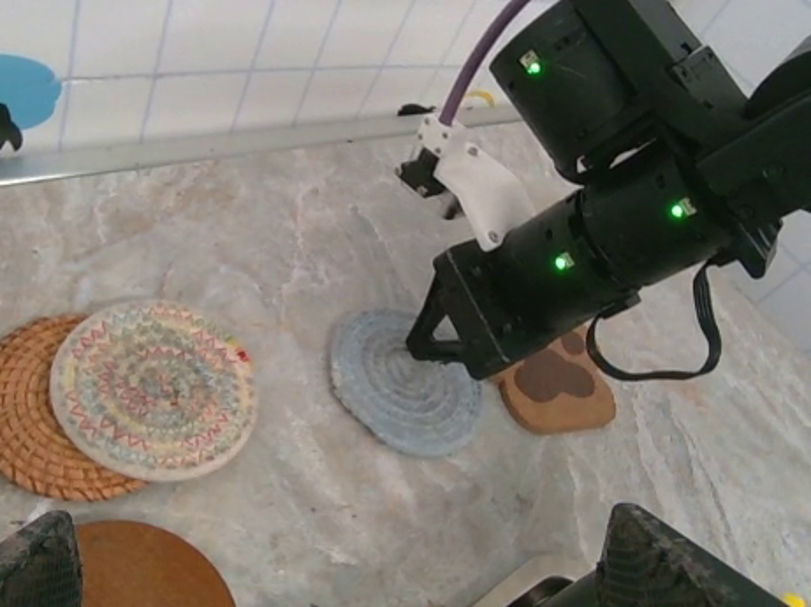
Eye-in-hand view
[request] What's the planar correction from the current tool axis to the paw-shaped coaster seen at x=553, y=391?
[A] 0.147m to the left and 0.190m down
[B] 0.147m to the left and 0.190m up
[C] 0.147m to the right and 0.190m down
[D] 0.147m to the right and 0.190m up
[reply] [C]
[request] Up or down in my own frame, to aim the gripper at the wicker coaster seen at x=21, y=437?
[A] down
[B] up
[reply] [A]
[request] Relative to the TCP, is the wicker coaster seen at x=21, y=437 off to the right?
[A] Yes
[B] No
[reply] [B]
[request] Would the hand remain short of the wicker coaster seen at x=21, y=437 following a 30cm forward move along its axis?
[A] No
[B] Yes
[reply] [A]
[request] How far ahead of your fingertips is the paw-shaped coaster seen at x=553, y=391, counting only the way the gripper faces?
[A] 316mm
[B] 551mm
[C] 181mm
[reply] [A]
